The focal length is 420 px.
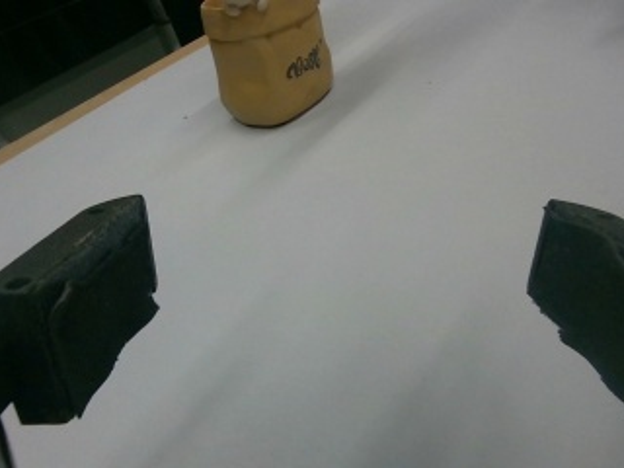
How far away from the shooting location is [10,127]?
4.651ft

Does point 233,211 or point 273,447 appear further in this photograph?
point 233,211

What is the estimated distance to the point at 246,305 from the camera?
18.4 centimetres

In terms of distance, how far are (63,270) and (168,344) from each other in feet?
0.381

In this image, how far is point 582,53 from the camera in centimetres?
27.9

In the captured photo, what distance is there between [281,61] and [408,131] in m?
0.091

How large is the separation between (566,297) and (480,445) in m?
0.065

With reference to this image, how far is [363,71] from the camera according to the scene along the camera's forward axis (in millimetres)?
332

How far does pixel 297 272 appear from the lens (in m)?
0.192

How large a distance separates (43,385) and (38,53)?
69.04 inches

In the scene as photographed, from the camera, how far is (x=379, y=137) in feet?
0.847

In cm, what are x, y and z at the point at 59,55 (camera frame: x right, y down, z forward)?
(-89.1, -63.0, 148.2)

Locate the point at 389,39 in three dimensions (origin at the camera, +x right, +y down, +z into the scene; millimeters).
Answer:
(67, -169, 367)

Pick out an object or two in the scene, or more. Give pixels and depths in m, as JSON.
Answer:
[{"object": "cup", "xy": [270, 59], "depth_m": 0.263}]

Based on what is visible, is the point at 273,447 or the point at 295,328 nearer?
the point at 273,447

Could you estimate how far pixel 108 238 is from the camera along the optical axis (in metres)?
0.082

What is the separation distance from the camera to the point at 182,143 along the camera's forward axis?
310 millimetres

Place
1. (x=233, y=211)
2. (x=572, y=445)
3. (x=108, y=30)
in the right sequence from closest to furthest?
(x=572, y=445) → (x=233, y=211) → (x=108, y=30)
